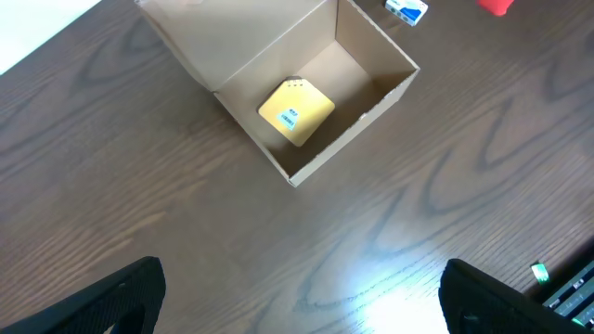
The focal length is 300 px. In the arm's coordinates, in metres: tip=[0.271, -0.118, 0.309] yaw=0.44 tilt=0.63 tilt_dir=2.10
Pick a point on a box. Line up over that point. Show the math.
Box: pixel (244, 43)
Where the gripper would land: (313, 232)
Offset right in the picture ≈ -0.078 m
Offset up in the picture ≈ 0.219 m
Picture right, in the arm's axes = (cos(yaw), sin(yaw)) = (cos(0.44), sin(0.44)) = (0.905, 0.426)
Picture up, in the arm's axes = (-sin(yaw), cos(yaw)) = (-0.426, 0.905)
Move = offset right * picture right + offset up * picture up = -0.078 * (0.905, 0.426) + 0.219 * (-0.426, 0.905) = (-0.164, 0.165) m
Goal = tip + move = (0.271, -0.118) + (-0.164, 0.165) = (0.107, 0.047) m
Length of the move = sqrt((-0.164)^2 + 0.165^2) = 0.233 m
Lined up already (within 0.02 m)? 0.233 >= 0.02, so no
